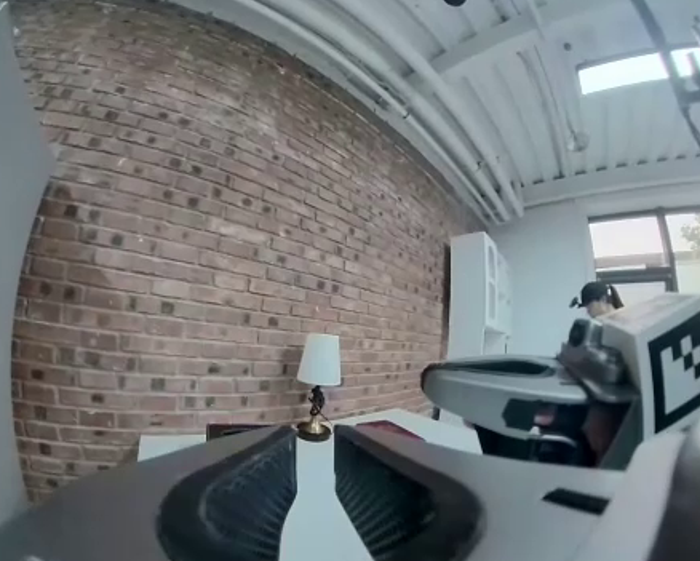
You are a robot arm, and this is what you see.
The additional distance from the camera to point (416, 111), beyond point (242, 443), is 135.5 cm.
